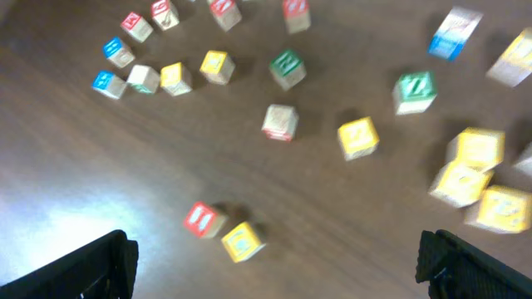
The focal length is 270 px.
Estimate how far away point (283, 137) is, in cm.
32.9
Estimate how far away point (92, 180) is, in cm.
40.3
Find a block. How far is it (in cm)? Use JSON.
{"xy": [460, 22], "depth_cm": 29.1}
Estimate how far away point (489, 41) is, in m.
0.306
